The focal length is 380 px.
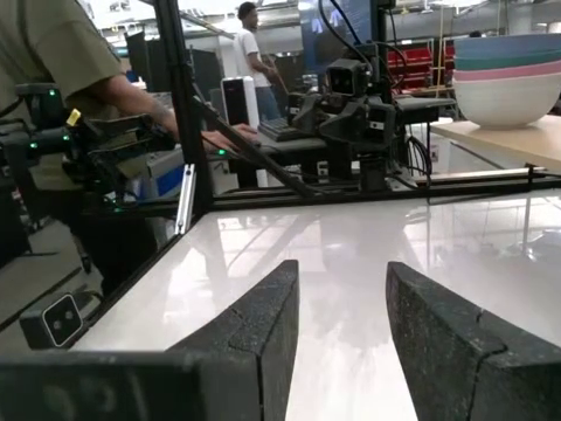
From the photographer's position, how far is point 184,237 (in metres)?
0.705

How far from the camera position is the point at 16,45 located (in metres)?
0.805

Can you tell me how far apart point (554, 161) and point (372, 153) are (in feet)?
1.346

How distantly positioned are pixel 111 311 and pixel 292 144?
66.9cm

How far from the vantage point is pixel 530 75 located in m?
0.488

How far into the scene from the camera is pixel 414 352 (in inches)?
3.19

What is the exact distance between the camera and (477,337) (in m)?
0.060

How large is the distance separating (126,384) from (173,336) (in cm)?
42.5

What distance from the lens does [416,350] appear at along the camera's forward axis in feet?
0.261

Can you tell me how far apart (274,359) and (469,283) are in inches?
17.40

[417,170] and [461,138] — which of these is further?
[417,170]

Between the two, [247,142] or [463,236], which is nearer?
[463,236]

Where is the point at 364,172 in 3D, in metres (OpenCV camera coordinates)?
(0.173, -0.078, 0.771)

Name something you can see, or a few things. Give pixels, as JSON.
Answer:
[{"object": "person", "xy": [47, 59]}]

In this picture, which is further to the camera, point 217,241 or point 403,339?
point 217,241

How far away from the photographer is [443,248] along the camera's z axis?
0.534 metres

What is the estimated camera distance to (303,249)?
0.591 metres

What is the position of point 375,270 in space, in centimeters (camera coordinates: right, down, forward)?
(12.9, 8.1, 50.4)
